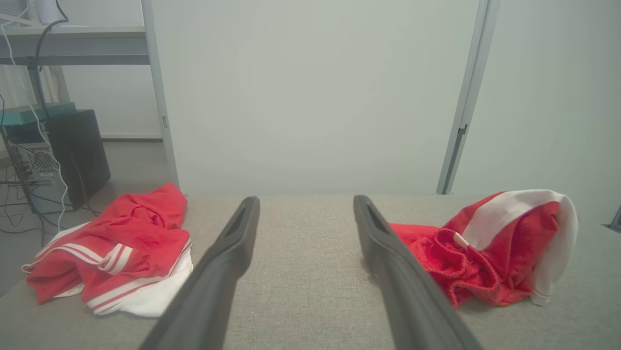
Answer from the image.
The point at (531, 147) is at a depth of 87.3 centimeters.
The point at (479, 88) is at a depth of 78.2 centimeters.
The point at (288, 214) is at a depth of 45.4 centimeters.
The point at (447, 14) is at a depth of 69.5 centimeters.
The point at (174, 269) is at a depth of 29.0 centimeters.
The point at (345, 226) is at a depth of 41.3 centimeters.
